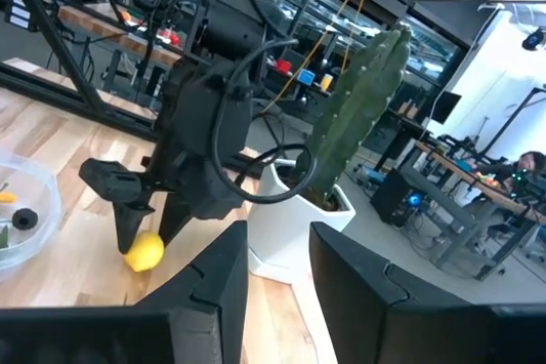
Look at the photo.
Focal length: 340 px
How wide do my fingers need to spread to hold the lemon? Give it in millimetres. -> Around 45 mm.
